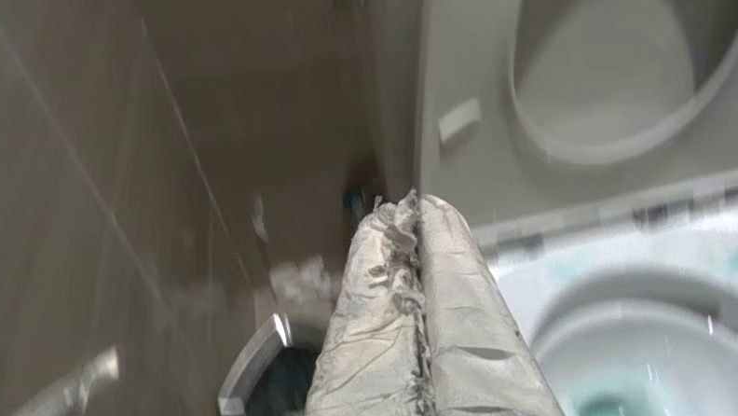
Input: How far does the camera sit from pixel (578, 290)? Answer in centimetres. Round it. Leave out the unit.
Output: 66
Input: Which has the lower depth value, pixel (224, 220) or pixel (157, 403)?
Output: pixel (157, 403)
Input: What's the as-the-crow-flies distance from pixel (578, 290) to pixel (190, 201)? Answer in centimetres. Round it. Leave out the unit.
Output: 60
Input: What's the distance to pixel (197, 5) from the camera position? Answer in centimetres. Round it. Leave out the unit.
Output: 89
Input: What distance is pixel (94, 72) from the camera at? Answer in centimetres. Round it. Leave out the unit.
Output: 66
